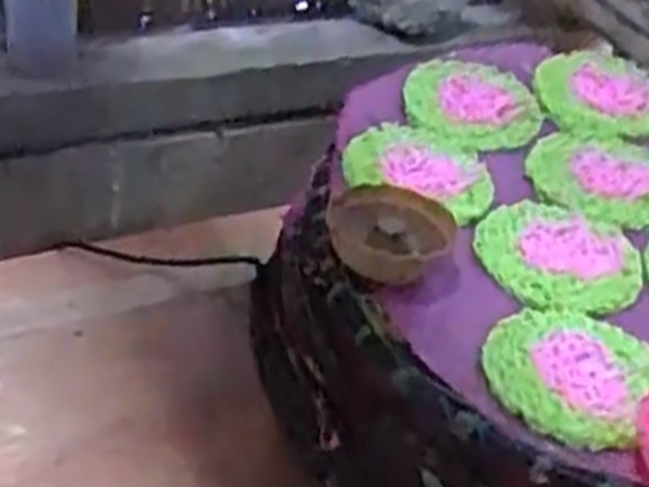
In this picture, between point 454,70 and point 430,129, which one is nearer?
point 430,129

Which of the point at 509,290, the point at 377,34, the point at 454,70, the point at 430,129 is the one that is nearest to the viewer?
the point at 509,290

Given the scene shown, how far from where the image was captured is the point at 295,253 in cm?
62.5

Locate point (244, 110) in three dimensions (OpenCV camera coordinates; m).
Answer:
(-0.078, -0.129, 1.060)

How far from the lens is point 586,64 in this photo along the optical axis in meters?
0.70

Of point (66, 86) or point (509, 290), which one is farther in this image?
point (66, 86)

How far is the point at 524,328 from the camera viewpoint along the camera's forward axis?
0.51 m

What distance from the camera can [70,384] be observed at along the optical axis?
1.890ft

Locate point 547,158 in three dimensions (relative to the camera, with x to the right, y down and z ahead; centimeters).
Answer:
(12.4, -4.8, 62.3)

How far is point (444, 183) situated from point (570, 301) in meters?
0.10

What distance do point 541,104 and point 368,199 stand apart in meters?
0.17

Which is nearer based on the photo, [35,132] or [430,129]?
[430,129]

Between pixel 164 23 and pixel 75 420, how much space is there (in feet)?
2.14

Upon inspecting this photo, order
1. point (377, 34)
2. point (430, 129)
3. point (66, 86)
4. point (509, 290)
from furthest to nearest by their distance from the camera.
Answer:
1. point (377, 34)
2. point (66, 86)
3. point (430, 129)
4. point (509, 290)

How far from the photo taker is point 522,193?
1.986 feet

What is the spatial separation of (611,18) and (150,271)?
63.5 centimetres

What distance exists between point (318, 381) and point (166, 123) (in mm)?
523

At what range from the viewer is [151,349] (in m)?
0.61

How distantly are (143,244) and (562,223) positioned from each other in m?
0.25

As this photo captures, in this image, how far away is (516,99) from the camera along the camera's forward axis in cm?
66.0

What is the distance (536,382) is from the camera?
480 millimetres

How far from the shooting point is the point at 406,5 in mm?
1118

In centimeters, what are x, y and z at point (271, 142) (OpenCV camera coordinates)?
(-5.4, -10.1, 109.7)
